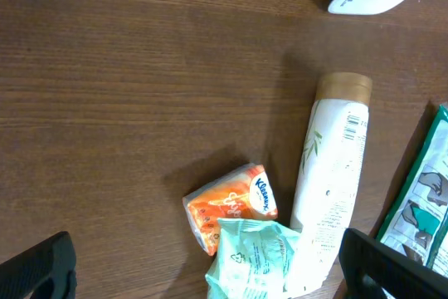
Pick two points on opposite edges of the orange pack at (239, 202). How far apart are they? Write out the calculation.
Physical size: about 7.6 cm
Edge pixels: (192, 229), (269, 187)
Size in pixels = sqrt((269 - 192)^2 + (229 - 187)^2) = 88 px
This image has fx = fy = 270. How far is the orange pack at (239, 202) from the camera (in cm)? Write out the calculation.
Distance from the camera = focal length * physical size / size in pixels = 270 * 7.6 / 88 = 23.3 cm
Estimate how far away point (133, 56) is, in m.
0.227
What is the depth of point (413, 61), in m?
0.333
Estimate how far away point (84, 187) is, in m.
0.215
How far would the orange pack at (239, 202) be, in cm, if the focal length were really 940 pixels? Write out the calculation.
Distance from the camera = focal length * physical size / size in pixels = 940 * 7.6 / 88 = 81.2 cm
